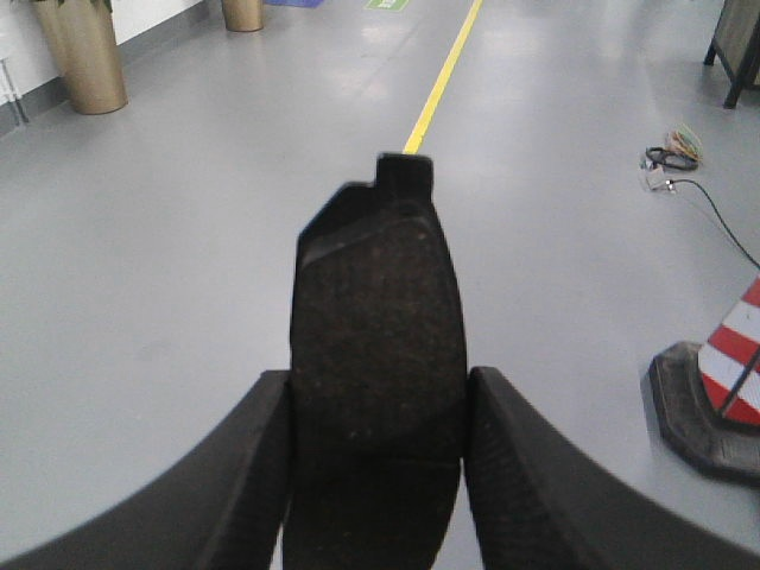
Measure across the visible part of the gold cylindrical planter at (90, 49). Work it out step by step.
Physical size ≈ 26.3 cm
Edge pixels: (56, 62), (114, 41)
Size in pixels = √((114 − 56)² + (62 − 41)²) = 62 px
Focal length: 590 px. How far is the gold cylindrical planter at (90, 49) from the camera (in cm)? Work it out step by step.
Depth = focal length × physical size ÷ size in pixels = 590 × 26.3 ÷ 62 = 250.3 cm
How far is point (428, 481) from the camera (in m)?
0.127
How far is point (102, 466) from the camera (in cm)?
125.8
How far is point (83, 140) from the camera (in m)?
2.473
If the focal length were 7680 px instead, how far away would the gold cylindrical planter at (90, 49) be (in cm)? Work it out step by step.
Depth = focal length × physical size ÷ size in pixels = 7680 × 26.3 ÷ 62 = 3257.8 cm
